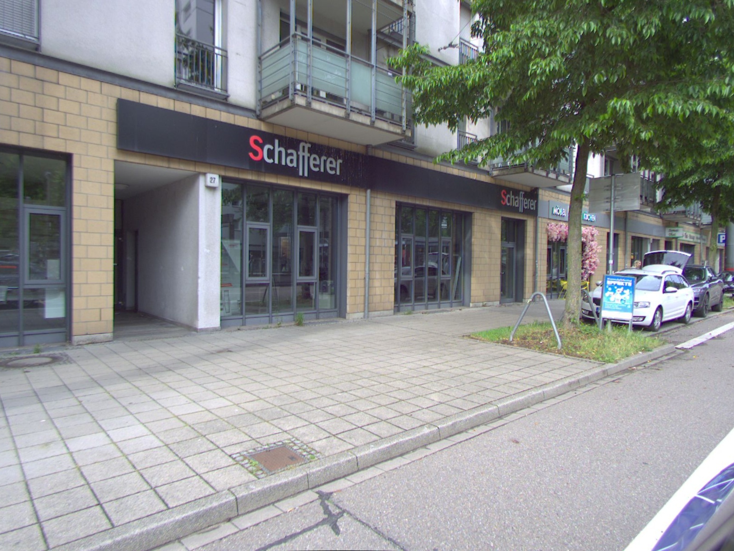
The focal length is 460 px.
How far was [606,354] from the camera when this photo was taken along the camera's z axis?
7.70 metres

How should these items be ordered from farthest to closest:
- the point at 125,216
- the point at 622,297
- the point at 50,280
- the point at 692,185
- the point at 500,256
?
the point at 692,185, the point at 500,256, the point at 125,216, the point at 622,297, the point at 50,280

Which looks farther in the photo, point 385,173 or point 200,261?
point 385,173

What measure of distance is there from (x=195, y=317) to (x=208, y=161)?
114 inches

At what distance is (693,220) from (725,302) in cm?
1656

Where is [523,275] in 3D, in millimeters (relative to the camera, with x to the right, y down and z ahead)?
(5788, -5, 17254)

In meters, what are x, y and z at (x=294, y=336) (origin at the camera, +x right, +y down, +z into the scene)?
(-1.34, 1.09, 8.41)

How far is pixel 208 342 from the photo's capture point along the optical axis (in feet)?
24.8

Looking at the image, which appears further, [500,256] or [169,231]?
[500,256]

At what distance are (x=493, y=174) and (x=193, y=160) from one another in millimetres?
10274

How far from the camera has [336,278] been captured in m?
11.4

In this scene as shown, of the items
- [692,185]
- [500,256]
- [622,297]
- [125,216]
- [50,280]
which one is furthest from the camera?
[692,185]

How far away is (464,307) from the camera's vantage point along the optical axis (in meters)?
14.4

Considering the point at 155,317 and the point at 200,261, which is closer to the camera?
the point at 200,261

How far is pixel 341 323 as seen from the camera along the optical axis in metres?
10.3

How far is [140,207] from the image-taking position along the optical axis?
11210 mm

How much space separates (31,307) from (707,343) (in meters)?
13.7

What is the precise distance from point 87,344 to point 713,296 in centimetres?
1790

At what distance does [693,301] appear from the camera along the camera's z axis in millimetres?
13637

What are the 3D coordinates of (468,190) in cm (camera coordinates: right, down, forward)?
(312, -252, 1424)

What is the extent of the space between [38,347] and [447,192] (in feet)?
34.7

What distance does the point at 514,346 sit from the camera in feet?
26.9

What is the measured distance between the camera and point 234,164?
876 centimetres
